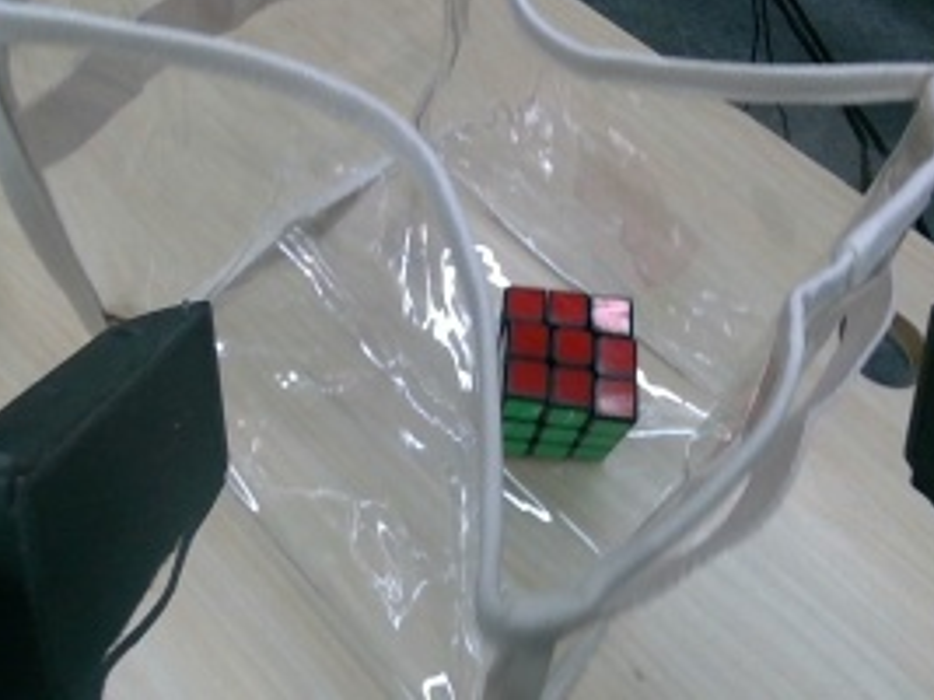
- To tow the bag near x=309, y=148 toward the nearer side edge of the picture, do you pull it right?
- no
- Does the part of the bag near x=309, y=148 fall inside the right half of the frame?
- no
